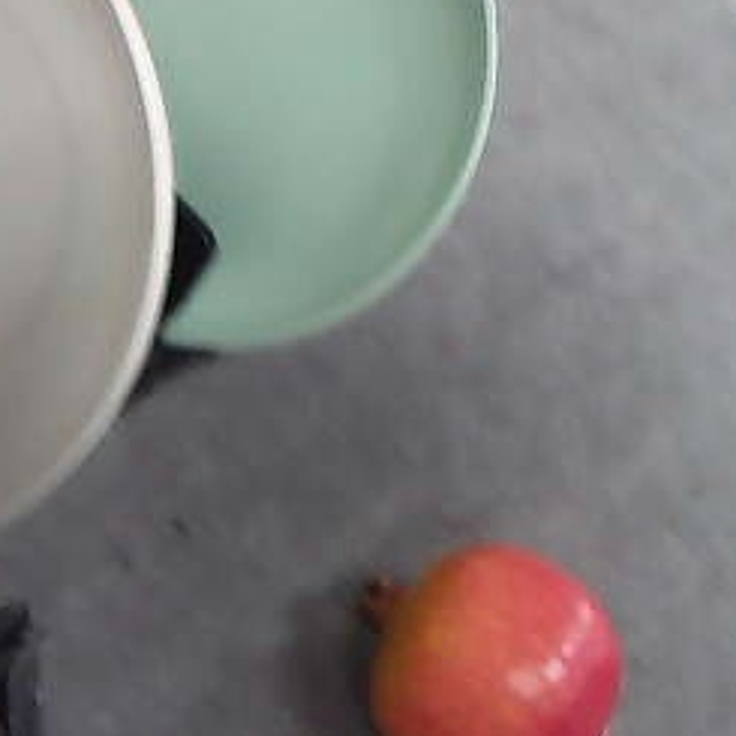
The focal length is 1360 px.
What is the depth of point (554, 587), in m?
0.444
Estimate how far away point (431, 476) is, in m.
0.541
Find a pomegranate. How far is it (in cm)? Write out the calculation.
Pixel: (497, 665)
Endpoints: (369, 684), (624, 668)
Span in the image = √((624 - 369)² + (684 - 668)²) = 256 px
Real span ≈ 8.3 cm
Depth = focal length × real span / span in the image = 1360 × 8.3 / 256 = 44.1 cm
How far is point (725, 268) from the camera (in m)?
0.737
